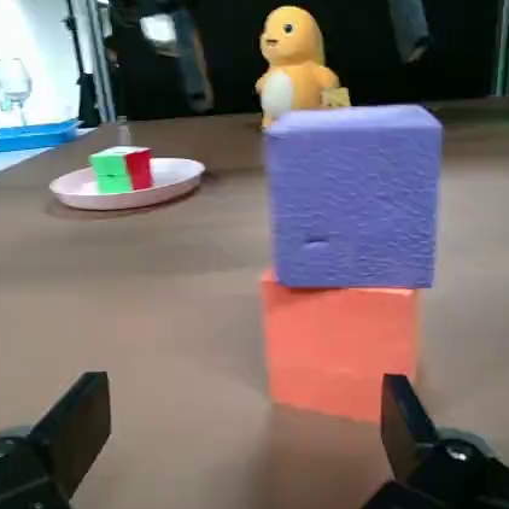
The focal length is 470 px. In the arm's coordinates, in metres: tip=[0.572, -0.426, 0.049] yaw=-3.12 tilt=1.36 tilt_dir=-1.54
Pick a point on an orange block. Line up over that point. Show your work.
Orange block: pixel (339, 343)
Where the gripper would land: (261, 487)
Error right in the image ≈ 0.034 m
Error up in the image ≈ 0.034 m
Image right, in the arm's axes = (cos(yaw), sin(yaw)) = (cos(-3.12), sin(-3.12)) = (-1.000, -0.022)
Image up, in the arm's axes = (-sin(yaw), cos(yaw)) = (0.022, -1.000)
Move = error right × image right + error up × image up = 0.034 × (-1.000, -0.022) + 0.034 × (0.022, -1.000) = (-0.033, -0.035) m
Goal = tip + move = (0.572, -0.426) + (-0.033, -0.035) = (0.539, -0.461) m
Length of the move = √((-0.033)² + (-0.035)²) = 0.048 m
Lined up to begin with (within 0.02 m)? 0.048 ≥ 0.02, so no
